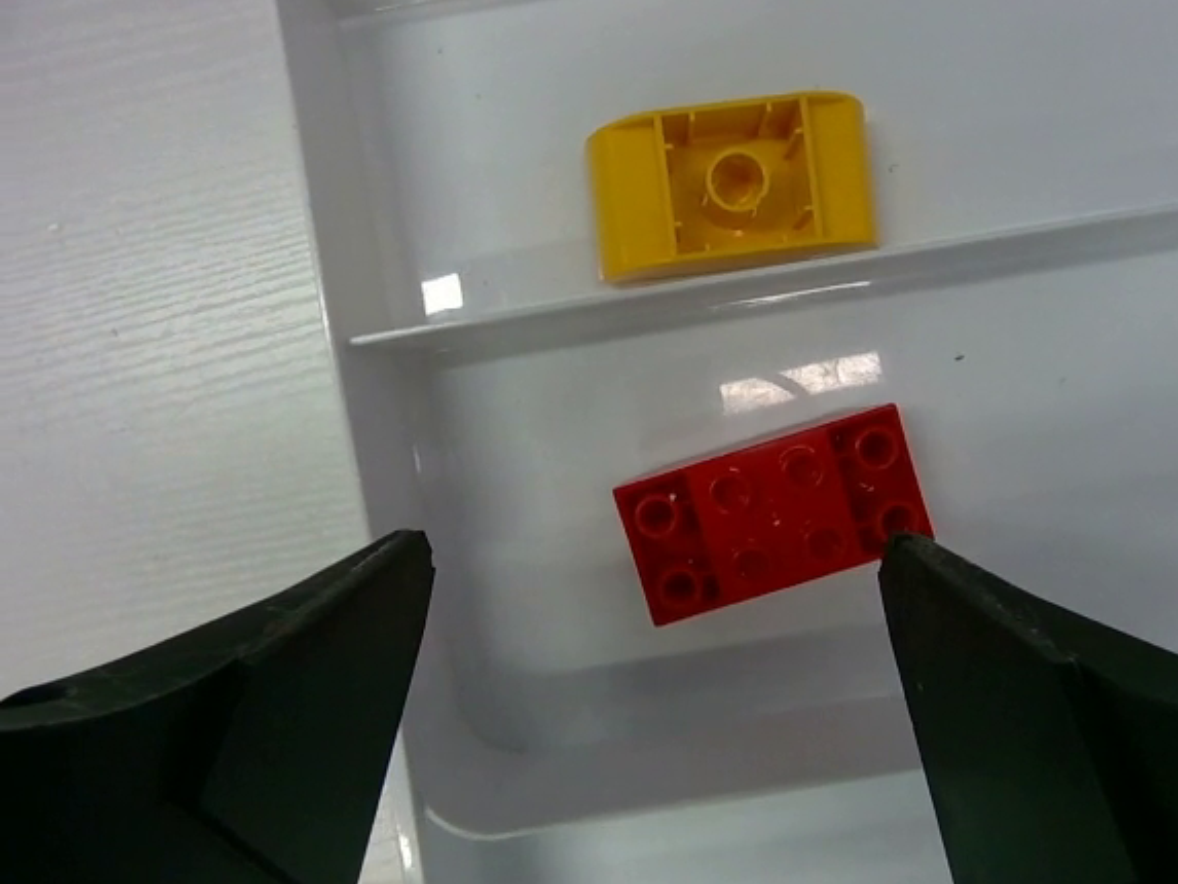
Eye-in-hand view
Teleop here, how wide is the red brick seen at (776,510) so I can set the jaws?
A: 1.5 centimeters
B: 3.1 centimeters
C: 6.2 centimeters
B: 3.1 centimeters
please estimate depth for the upturned yellow brick seen at (730,181)
A: 17.0 centimeters
B: 3.9 centimeters
C: 6.4 centimeters
D: 10.5 centimeters
A: 17.0 centimeters
In this picture, how far from the camera is the red brick seen at (776,510)?
A: 36.9 centimeters
B: 17.2 centimeters
B: 17.2 centimeters
